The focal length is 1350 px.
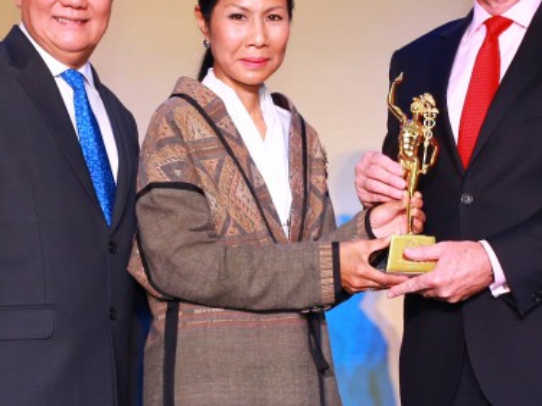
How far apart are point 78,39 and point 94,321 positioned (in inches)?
22.4

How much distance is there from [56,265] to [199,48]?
198cm

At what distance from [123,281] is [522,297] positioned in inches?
28.7

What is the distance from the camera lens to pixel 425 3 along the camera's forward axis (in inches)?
171

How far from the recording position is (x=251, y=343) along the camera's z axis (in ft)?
7.55

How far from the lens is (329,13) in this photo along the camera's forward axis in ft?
14.2

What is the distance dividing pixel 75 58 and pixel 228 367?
75 cm

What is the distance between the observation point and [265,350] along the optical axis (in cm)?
230

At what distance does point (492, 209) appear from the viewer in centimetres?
246

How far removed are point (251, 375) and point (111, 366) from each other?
321 mm

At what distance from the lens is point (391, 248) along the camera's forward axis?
7.66 ft

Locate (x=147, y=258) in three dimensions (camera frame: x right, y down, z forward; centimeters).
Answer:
(-22, 10, 238)

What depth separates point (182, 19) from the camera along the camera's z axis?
14.2 ft

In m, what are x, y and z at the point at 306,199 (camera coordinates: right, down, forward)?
(0.06, -0.01, 2.48)

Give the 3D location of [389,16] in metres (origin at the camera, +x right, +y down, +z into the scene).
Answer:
(0.38, -0.60, 4.34)

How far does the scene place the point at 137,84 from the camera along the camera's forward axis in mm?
4315

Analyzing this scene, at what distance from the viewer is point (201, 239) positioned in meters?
2.31

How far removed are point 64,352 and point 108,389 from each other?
111 mm
